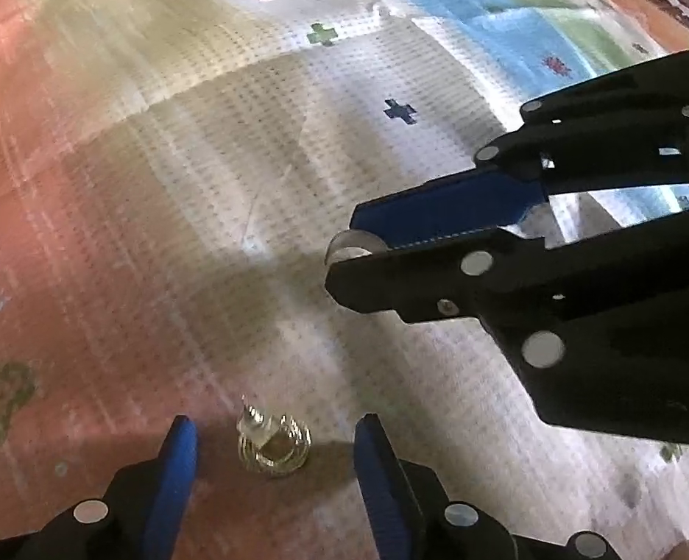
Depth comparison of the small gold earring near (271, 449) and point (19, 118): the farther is point (19, 118).
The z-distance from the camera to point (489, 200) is 0.12 m.
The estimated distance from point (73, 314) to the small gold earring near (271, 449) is 0.07 m.
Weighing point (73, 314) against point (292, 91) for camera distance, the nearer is point (73, 314).
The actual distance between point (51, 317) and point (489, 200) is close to 0.14 m.
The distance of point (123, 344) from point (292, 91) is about 0.12 m.
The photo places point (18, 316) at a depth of 0.12 m.
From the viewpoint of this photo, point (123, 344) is 0.12 m away.
